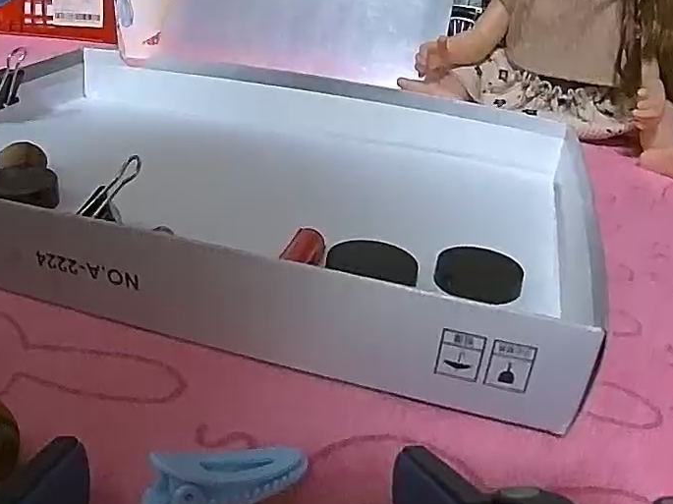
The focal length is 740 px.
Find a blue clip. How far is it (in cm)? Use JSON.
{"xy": [220, 483], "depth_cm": 15.4}
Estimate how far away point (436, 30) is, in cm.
51.6
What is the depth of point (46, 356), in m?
0.211
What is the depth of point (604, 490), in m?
0.173
